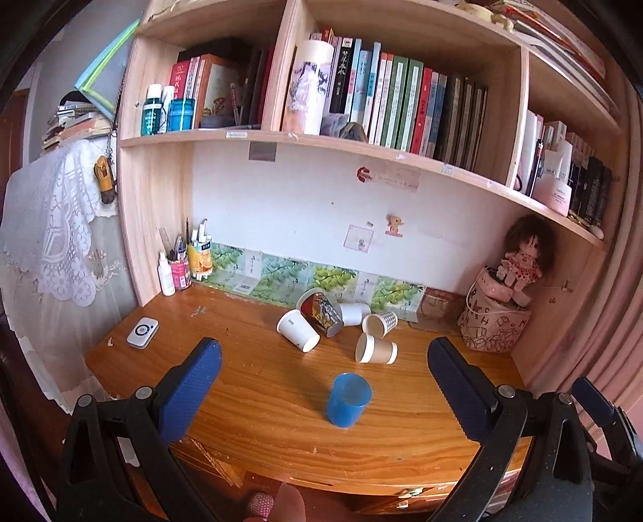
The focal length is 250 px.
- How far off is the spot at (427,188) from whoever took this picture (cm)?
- 59.8 cm.
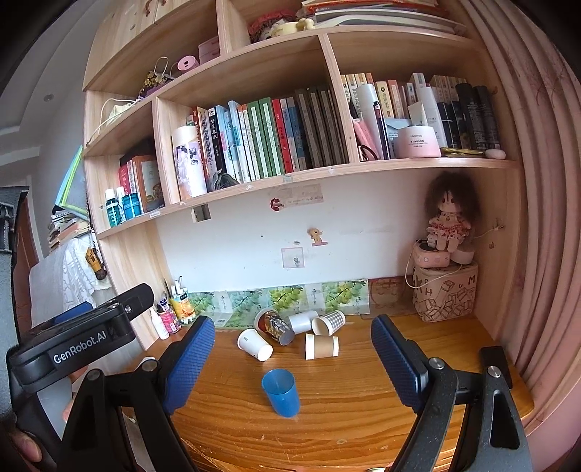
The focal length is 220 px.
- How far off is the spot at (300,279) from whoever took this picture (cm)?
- 76.7 cm.
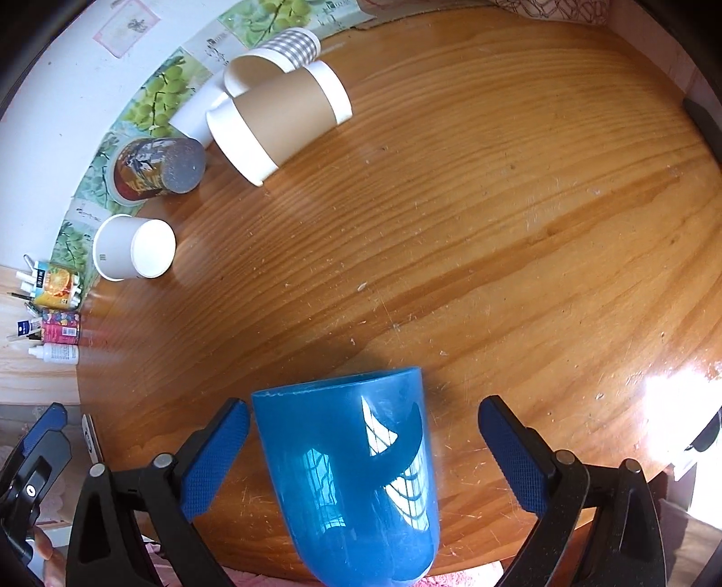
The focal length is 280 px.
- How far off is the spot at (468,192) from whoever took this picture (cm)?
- 13.6 cm.
